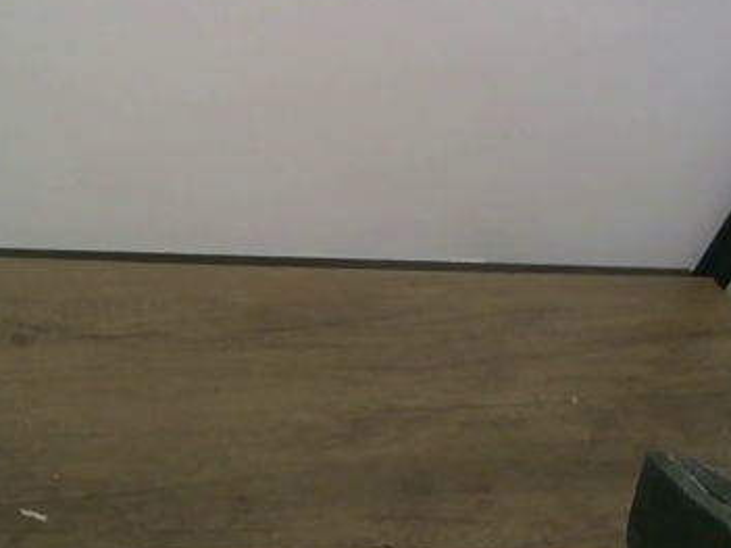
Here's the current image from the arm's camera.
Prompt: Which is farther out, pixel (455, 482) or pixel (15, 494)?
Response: Depth comparison of pixel (455, 482) and pixel (15, 494): the farther is pixel (455, 482).

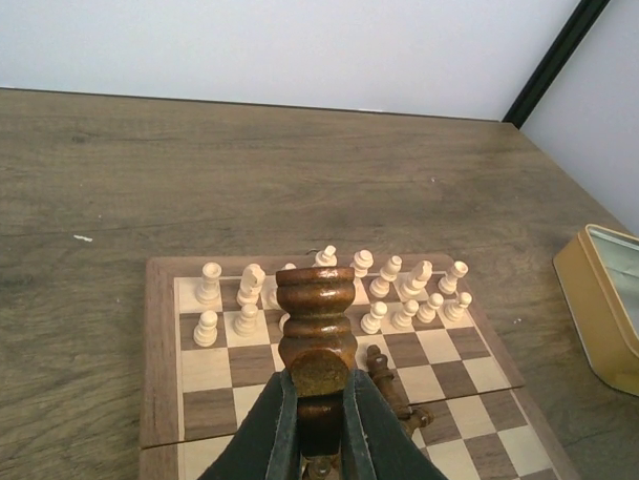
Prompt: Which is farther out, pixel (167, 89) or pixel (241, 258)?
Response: Depth comparison of pixel (167, 89) and pixel (241, 258): the farther is pixel (167, 89).

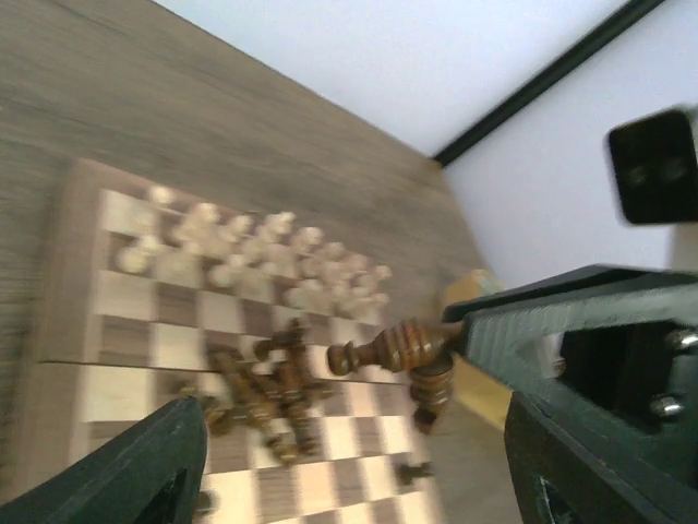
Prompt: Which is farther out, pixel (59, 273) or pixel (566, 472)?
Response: Depth comparison of pixel (59, 273) and pixel (566, 472): the farther is pixel (59, 273).

